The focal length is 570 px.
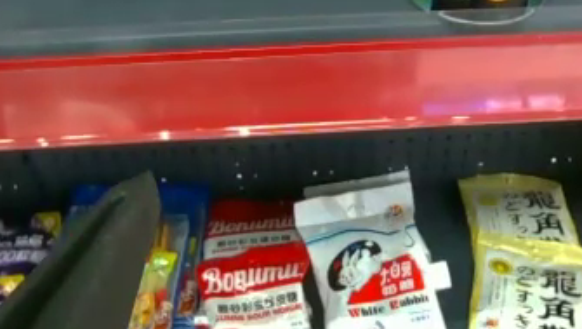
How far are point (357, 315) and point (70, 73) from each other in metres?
0.424

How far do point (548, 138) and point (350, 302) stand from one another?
0.343 metres

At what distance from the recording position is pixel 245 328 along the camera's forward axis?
23.52 inches

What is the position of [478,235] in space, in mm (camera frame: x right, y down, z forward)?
(227, 86, 676)

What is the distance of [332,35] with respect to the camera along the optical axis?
10.39 inches

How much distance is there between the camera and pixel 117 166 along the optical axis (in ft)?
2.435

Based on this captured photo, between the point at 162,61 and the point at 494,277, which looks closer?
the point at 162,61

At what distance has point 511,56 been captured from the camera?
26.0 cm

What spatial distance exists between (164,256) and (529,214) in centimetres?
44.3

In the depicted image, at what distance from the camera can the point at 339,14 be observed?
0.913 ft

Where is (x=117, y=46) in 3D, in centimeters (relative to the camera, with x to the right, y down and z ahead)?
(-7.7, -5.3, 27.0)

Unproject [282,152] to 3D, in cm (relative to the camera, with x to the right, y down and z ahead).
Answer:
(-0.9, -1.4, 73.4)

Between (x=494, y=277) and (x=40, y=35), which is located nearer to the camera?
(x=40, y=35)

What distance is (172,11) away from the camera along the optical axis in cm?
28.8

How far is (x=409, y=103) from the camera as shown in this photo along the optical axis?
0.268 m

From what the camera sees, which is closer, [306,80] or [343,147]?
[306,80]

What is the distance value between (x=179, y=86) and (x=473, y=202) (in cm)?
53.7

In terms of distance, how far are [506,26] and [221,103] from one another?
0.438 ft

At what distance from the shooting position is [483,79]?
0.263 meters

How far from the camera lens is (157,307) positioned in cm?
62.0
